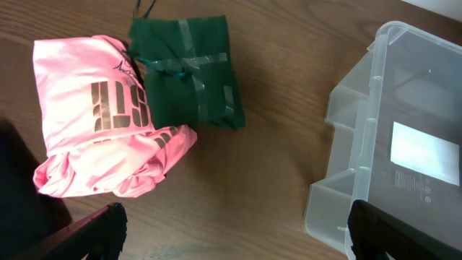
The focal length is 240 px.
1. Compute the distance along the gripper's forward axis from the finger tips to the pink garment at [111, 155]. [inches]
6.2 inches in the pointing direction.
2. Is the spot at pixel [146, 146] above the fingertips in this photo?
Yep.
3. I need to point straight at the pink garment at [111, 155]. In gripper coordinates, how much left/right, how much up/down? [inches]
Go 5.5 inches left and 2.8 inches down.
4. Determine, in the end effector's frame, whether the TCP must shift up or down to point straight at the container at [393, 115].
It's down in the gripper's frame.
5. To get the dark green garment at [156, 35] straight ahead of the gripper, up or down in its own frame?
Shift up.
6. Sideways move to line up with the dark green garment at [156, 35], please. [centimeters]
Around 10.1 centimeters left.
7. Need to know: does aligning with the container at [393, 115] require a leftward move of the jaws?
Nope.
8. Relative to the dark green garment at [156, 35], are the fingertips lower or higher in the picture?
In the picture, the fingertips appear lower than the dark green garment at [156, 35].
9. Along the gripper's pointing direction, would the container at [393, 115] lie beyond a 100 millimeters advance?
Yep.
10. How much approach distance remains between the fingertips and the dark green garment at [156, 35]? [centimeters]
The dark green garment at [156, 35]: 26.0 centimeters.
